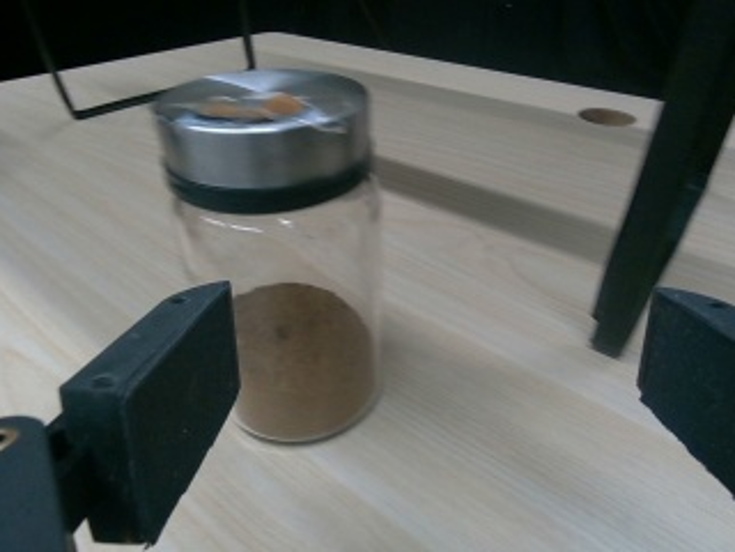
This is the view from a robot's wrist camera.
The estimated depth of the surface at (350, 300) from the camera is 7 in.
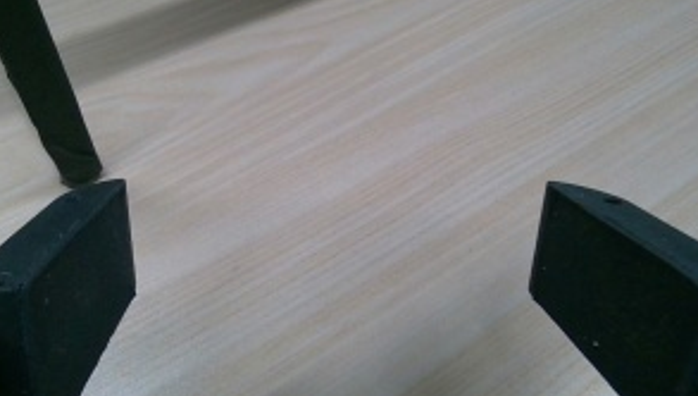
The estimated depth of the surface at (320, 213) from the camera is 8 in.
